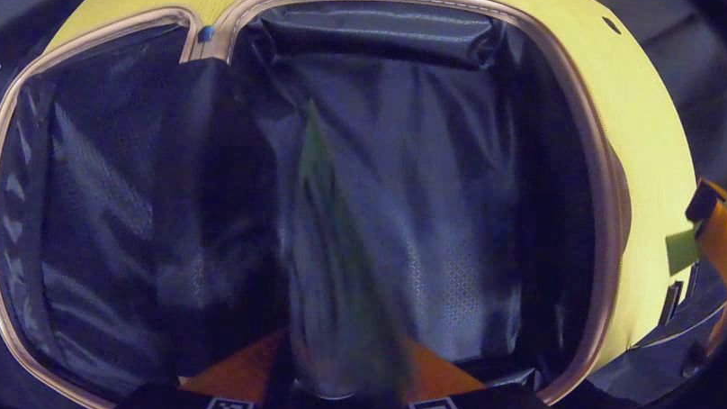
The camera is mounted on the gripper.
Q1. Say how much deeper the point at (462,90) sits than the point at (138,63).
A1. ~7.7 centimetres

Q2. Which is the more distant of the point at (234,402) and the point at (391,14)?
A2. the point at (391,14)

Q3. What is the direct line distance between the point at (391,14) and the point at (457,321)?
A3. ~24.4 centimetres

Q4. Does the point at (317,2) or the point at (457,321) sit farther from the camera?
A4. the point at (457,321)

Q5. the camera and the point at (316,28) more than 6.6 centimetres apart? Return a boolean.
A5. true

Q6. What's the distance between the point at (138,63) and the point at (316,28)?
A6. ~12.9 centimetres

